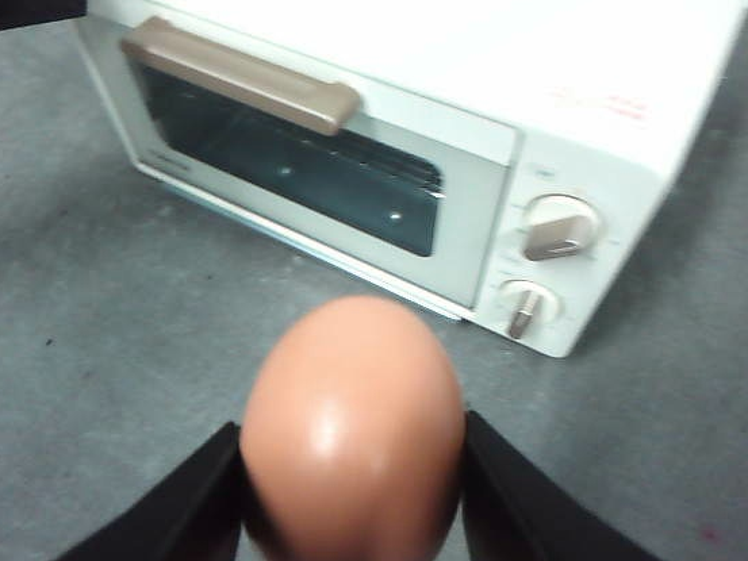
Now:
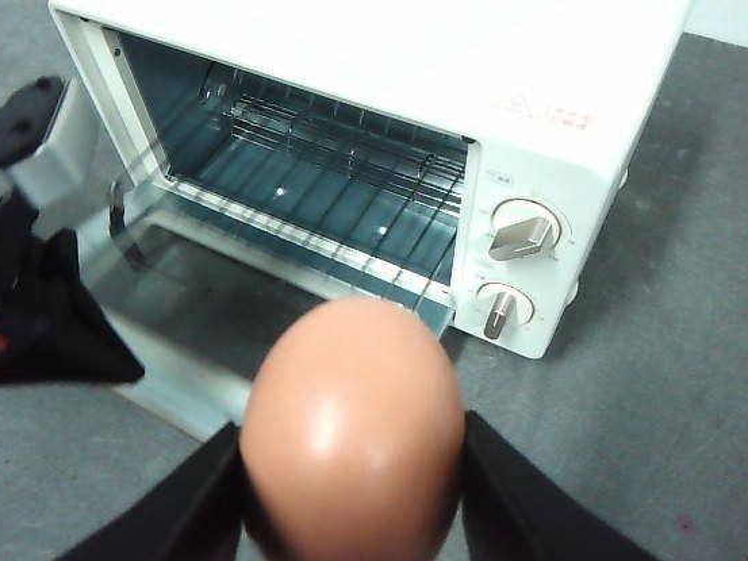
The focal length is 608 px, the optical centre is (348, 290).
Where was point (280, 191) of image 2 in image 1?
[285, 168]
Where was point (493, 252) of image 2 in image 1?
[523, 249]
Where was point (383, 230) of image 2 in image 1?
[397, 217]
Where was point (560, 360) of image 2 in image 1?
[582, 357]
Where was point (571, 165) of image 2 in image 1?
[623, 161]
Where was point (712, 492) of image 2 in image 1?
[739, 501]
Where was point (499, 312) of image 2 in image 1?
[525, 312]
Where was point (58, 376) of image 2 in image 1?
moved
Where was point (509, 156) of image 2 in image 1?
[551, 148]
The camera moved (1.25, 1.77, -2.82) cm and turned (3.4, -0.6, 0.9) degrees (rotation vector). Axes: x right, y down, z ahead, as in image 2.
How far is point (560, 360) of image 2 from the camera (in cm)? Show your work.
Match in image 1: (582, 357)
Lens distortion: small
Without the rotation = (582, 357) rotated by (-3.4, 0.6, -0.9) degrees = (593, 390)
Parallax in x = 593 - 560 = 33 px
Pixels from centre = 593 - 348 = 245 px
Depth = (focal length * move right - pixels from centre * move ahead) / parallax = (608 * 1.25 - 245 * (-2.82)) / 33 = (760 - (-690.9)) / 33 = 1450.9 / 33 = 44.0 cm
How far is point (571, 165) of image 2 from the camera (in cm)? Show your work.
Match in image 1: (623, 161)
Lens distortion: small
Without the rotation = (623, 161) rotated by (-3.4, 0.6, -0.9) degrees = (626, 193)
Parallax in x = 626 - 571 = 55 px
Pixels from centre = 626 - 348 = 278 px
Depth = (focal length * move right - pixels from centre * move ahead) / parallax = (608 * 1.25 - 278 * (-2.82)) / 55 = (760 - (-783.96)) / 55 = 1543.96 / 55 = 28.1 cm
